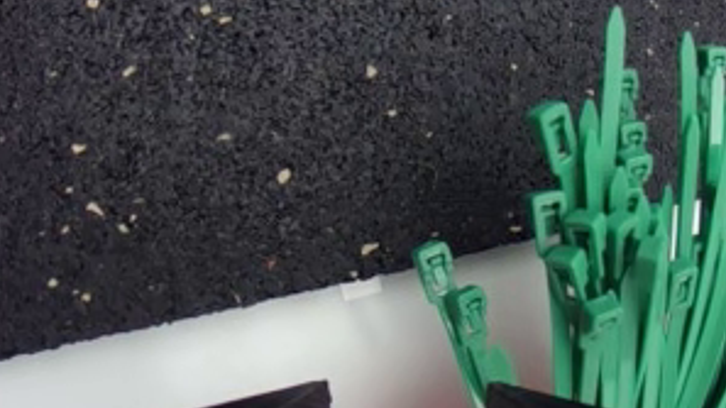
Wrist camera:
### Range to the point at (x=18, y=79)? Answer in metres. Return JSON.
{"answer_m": 0.16}

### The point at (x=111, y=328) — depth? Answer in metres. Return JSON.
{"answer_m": 0.17}

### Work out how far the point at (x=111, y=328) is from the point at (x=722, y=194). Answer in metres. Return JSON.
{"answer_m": 0.19}

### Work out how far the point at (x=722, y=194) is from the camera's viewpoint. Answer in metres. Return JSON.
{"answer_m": 0.12}

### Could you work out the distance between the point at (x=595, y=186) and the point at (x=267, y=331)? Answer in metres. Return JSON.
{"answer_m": 0.13}

